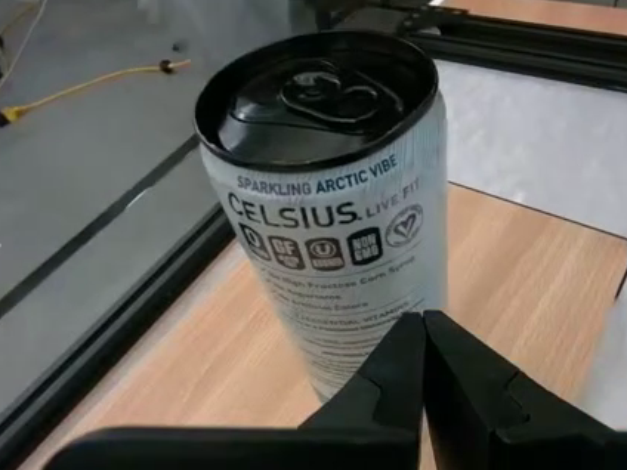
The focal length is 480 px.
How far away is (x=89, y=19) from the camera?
3137mm

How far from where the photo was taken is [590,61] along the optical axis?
0.423 metres

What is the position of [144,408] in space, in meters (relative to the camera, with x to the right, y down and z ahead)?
(-0.080, 0.084, 0.239)

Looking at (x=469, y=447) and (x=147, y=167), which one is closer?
(x=469, y=447)

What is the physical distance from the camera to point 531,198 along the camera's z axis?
13.33 inches

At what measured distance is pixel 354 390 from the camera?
0.220 ft

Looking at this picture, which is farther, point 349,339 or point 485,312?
point 485,312

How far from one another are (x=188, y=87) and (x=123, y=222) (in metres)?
0.884

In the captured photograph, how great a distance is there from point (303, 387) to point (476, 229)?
0.133 metres

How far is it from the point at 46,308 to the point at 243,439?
1730 millimetres

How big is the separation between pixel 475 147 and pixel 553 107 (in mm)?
88

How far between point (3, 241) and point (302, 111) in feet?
6.644

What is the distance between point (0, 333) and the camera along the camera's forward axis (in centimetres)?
152.3

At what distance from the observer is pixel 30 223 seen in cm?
185.9

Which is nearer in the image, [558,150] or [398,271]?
[398,271]

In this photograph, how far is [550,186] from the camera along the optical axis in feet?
1.124

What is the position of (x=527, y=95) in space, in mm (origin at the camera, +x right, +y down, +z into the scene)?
(197, -129, 422)

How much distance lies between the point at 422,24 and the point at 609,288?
0.390m

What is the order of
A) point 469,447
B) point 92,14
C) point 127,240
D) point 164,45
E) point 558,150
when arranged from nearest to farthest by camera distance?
point 469,447
point 558,150
point 127,240
point 164,45
point 92,14

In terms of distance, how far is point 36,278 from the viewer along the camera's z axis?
1.654 metres

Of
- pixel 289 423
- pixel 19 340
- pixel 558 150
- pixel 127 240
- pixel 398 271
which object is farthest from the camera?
pixel 127 240

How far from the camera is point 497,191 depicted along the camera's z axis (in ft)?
1.149

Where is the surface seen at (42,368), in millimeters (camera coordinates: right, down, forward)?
(-739, 369, 1399)
